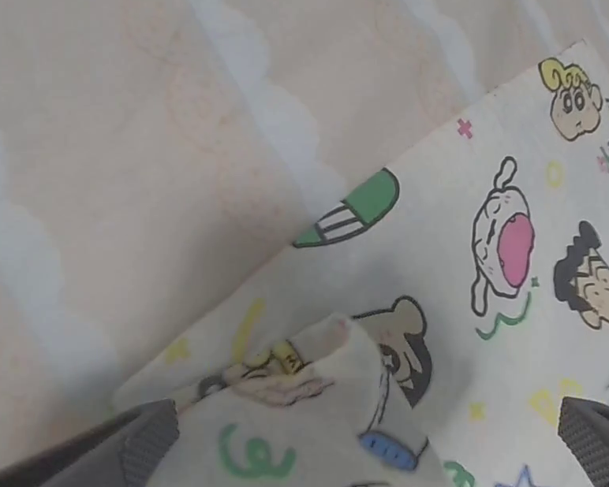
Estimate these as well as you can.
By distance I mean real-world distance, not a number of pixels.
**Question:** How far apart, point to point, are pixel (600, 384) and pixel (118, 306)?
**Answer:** 20.1cm

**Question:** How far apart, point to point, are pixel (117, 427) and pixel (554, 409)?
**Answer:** 15.4cm

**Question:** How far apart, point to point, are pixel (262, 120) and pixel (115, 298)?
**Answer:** 6.2cm

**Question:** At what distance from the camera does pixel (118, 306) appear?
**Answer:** 9.9cm

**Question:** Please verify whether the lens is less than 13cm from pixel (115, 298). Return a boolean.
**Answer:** true

